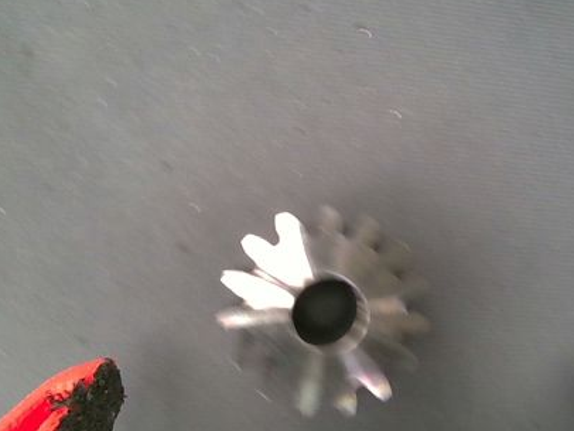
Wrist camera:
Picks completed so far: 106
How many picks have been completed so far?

So far, 106 picks have been completed.

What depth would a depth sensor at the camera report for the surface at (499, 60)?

about 0.130 m

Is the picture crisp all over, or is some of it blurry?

Some of it is blurry, especially the right and lower parts of the metal object.

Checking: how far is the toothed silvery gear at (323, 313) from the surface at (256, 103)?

about 0.051 m

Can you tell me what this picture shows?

A shiny silver toothed gear with a dark round hole in its middle sits on a plain grey surface, with a red, black-tipped gripper finger at the lower left.

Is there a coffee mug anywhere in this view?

No, there isn't one.

